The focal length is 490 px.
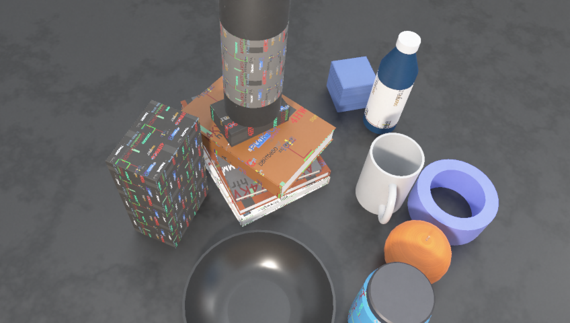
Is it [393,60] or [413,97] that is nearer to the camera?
[393,60]

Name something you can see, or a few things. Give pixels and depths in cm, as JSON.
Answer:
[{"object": "jar", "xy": [394, 296], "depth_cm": 51.2}, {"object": "bottle", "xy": [392, 85], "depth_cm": 68.3}, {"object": "mug", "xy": [382, 184], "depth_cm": 63.3}, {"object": "box", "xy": [160, 171], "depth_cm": 51.2}]

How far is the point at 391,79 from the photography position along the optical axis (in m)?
0.677

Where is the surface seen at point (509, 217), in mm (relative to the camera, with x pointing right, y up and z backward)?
(325, -80, -708)

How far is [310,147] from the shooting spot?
0.665 m

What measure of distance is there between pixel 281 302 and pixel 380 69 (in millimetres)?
345

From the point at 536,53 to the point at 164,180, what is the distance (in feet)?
2.433

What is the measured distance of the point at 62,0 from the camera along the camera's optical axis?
35.38 inches

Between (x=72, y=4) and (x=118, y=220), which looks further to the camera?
(x=72, y=4)

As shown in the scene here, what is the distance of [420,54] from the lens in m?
0.884

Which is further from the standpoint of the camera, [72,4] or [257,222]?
[72,4]

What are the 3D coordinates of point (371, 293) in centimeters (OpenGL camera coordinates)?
(9.1, -13.8, -51.3)

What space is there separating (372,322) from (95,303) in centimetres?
33.6

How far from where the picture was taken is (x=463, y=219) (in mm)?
645

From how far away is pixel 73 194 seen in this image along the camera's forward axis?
68.0 cm

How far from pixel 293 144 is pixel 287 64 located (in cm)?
23.3

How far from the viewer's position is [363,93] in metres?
0.768

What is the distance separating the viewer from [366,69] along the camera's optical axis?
77.0cm
